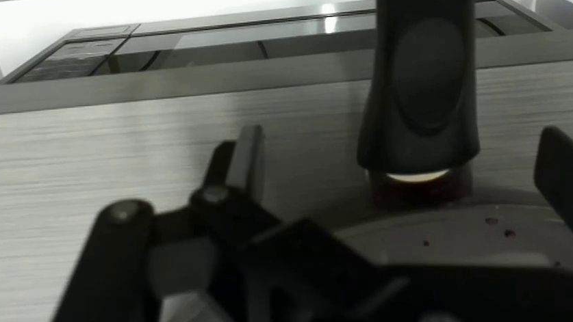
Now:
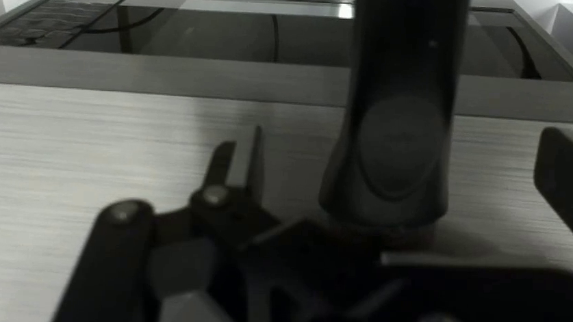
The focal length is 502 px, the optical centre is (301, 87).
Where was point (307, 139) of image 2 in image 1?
[330, 117]
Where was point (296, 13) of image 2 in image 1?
[288, 32]
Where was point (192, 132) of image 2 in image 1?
[221, 129]
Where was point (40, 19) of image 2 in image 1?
[44, 74]
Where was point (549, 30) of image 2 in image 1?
[533, 9]
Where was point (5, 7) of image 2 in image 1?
[4, 73]
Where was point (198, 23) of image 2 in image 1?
[197, 55]
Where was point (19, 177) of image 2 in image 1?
[58, 203]
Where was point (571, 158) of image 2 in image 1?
on the gripper
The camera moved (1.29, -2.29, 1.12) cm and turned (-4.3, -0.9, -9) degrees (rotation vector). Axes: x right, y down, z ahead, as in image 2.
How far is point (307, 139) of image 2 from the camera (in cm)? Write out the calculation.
Same point in image 1: (330, 117)
Lens distortion: small
Corrected for the turn = (330, 117) rotated by (4.3, 0.9, 9) degrees = (336, 84)
Disparity in y = 84 − 139 = -55 px
Pixels from centre = 84 − 87 = -3 px
Depth = (focal length × move down − pixels from centre × move ahead) / disparity = (502 × (-2.29) − (-3) × 1.12) / (-55) = (-1149.58 − (-3.36)) / (-55) = -1146.22 / (-55) = 20.8 cm
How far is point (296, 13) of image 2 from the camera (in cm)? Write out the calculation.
Same point in image 1: (288, 32)
Lens distortion: small
Corrected for the turn = (288, 32) rotated by (4.3, 0.9, 9) degrees = (308, -7)
Disparity in y = -7 − 13 = -20 px
Pixels from centre = -7 − 87 = -94 px
Depth = (focal length × move down − pixels from centre × move ahead) / disparity = (502 × (-2.29) − (-94) × 1.12) / (-20) = (-1149.58 − (-105.28)) / (-20) = -1044.3 / (-20) = 52.2 cm
